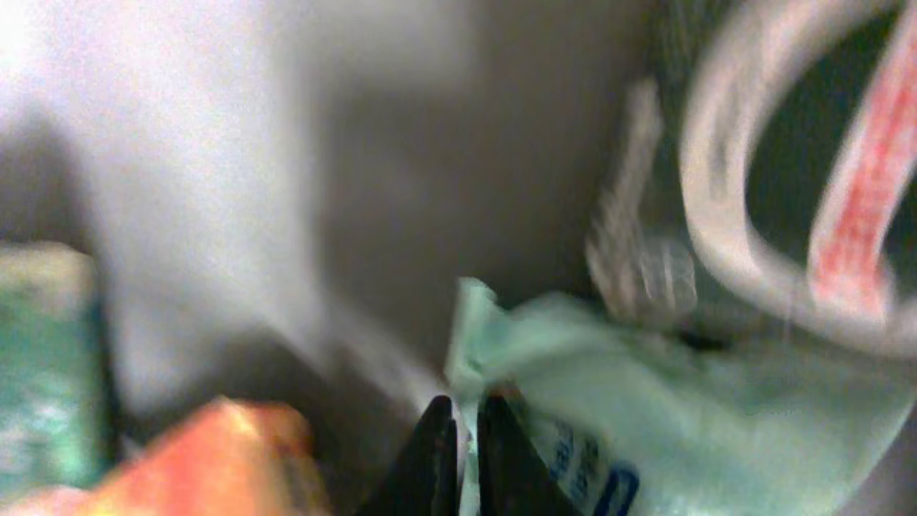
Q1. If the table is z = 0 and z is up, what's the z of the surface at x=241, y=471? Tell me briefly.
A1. It's 2.7 centimetres up.

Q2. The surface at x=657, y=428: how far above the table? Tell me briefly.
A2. Its height is 2.0 centimetres.

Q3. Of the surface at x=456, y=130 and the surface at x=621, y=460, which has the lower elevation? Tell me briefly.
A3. It's the surface at x=456, y=130.

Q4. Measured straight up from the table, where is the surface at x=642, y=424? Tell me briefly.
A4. Its height is 2.0 centimetres.

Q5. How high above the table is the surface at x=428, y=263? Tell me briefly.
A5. It's 0.0 centimetres up.

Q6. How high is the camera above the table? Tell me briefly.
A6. It's 9.5 centimetres up.

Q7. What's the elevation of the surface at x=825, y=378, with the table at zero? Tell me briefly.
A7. It's 1.7 centimetres up.

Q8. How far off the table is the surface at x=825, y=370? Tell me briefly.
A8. Its height is 1.6 centimetres.

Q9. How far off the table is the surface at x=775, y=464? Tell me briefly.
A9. Its height is 2.3 centimetres.

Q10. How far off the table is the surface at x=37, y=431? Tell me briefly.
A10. Its height is 2.0 centimetres.

